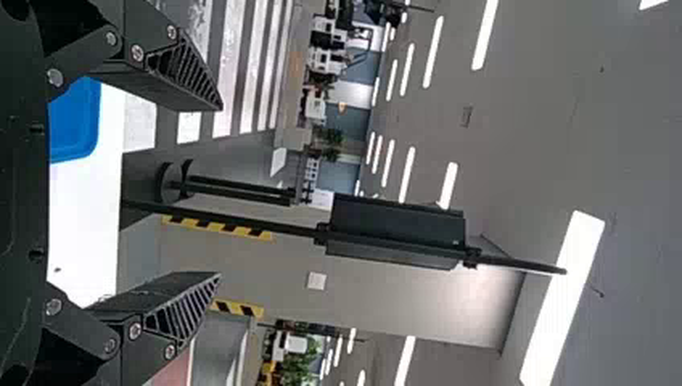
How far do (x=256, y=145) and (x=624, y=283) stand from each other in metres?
4.166

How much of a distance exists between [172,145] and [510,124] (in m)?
2.761

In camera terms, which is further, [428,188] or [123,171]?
[428,188]

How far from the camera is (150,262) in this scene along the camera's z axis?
2.294 m

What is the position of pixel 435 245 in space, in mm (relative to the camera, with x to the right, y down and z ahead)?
(470, 274, 1752)

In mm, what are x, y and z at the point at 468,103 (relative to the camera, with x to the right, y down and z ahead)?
(1509, -1039, 4123)

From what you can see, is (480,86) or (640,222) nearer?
(640,222)

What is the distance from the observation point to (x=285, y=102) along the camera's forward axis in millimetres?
6437

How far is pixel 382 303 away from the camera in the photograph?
8.332 feet

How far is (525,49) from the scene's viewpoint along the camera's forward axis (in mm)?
3050

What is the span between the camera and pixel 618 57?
2018 millimetres

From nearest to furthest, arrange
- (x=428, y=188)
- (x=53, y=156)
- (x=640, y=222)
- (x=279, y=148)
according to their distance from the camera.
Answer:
(x=53, y=156)
(x=640, y=222)
(x=428, y=188)
(x=279, y=148)

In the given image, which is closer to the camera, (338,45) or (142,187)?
(142,187)

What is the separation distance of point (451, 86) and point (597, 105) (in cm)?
287.0

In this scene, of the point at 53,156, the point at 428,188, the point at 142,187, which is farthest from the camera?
the point at 428,188

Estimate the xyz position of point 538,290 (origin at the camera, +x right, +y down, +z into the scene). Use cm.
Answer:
(133.9, 67.9, 235.9)

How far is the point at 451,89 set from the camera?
4799 millimetres

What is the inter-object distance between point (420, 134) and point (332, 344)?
511.6 cm

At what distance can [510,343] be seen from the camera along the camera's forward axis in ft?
8.420

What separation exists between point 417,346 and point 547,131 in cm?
319.1

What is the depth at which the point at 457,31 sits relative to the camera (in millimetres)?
4954

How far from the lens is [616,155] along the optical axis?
1.910 metres

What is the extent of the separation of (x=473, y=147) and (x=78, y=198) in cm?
380.2
